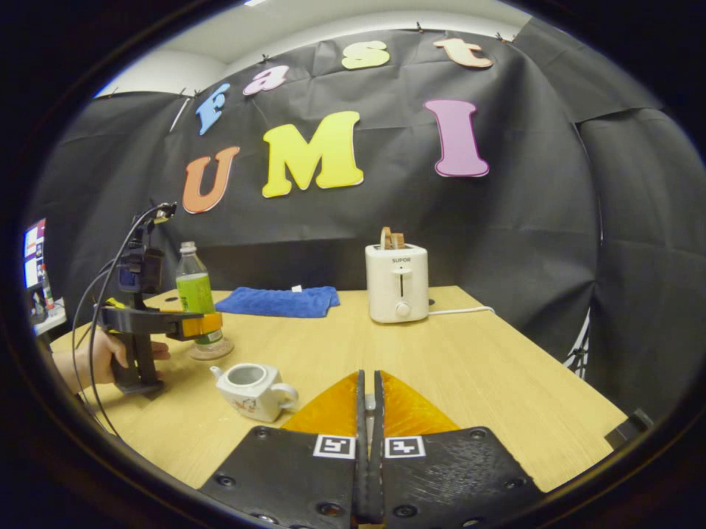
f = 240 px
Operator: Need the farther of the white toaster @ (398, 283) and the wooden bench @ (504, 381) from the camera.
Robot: the white toaster
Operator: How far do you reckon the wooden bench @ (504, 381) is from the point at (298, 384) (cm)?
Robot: 26.8 centimetres
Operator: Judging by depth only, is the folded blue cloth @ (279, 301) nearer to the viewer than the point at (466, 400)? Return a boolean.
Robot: false
